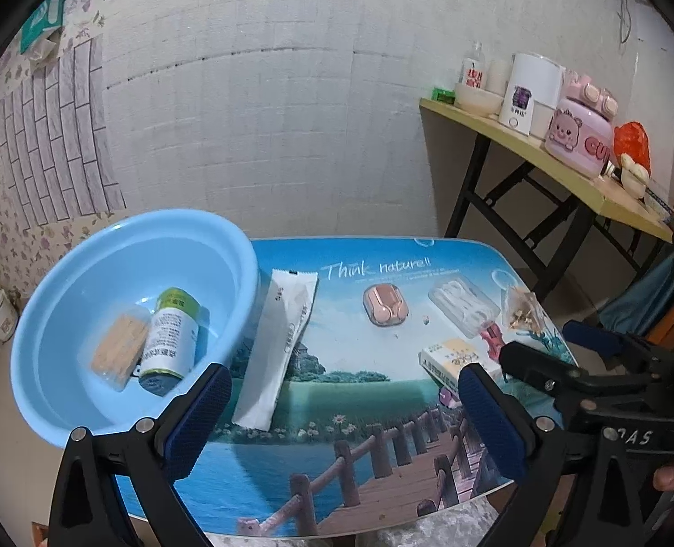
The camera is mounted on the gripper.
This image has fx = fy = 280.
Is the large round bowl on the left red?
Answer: No, the bowl is light blue.
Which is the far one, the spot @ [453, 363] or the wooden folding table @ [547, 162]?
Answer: the wooden folding table
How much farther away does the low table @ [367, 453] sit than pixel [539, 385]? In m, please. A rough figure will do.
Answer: 0.08 m
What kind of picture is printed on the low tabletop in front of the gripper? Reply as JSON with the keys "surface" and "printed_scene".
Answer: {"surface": "low tabletop", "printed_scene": "a nature scene with water, greenery and a wooden walkway with railings"}
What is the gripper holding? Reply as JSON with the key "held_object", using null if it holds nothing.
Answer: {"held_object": null}
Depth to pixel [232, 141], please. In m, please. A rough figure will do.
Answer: 0.65 m
